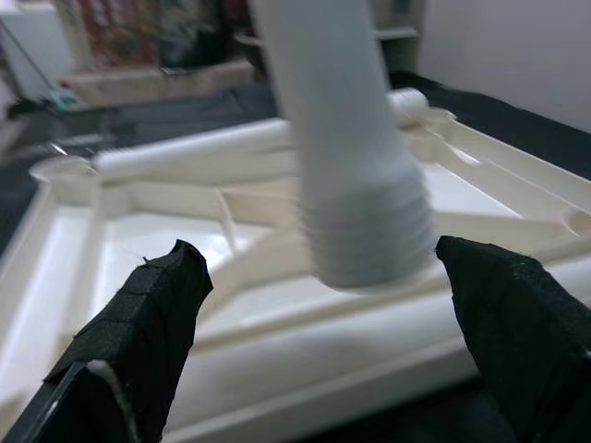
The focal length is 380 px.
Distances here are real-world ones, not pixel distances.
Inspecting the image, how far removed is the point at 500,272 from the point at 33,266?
0.310m

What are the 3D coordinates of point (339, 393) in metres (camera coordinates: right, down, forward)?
(0.016, 0.072, 0.156)

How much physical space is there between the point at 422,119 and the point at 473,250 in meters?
0.387

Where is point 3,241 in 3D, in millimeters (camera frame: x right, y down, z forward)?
(-258, 18, 325)

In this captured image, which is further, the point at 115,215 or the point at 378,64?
the point at 115,215

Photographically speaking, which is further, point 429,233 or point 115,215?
point 115,215

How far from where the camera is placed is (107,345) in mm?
60

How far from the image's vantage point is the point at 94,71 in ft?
3.170

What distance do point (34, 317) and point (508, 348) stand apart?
263mm

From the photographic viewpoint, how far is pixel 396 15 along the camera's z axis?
80.2cm

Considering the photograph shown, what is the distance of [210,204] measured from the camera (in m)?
0.340

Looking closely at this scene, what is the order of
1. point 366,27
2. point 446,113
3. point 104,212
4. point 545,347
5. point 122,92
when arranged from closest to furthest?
point 545,347
point 366,27
point 104,212
point 446,113
point 122,92

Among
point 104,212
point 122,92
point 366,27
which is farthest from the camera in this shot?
point 122,92

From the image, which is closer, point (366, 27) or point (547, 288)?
point (547, 288)

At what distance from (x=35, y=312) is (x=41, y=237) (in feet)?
0.305

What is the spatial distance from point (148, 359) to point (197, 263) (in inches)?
1.35

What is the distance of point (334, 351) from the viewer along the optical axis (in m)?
0.168

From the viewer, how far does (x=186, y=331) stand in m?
0.088

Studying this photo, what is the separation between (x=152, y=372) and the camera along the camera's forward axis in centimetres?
7.0

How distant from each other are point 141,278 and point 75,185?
33.0 cm

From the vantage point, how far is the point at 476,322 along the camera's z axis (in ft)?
0.280

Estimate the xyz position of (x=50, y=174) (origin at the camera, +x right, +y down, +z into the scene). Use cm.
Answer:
(-24.4, -4.5, 36.6)

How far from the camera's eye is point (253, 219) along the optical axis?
12.91 inches
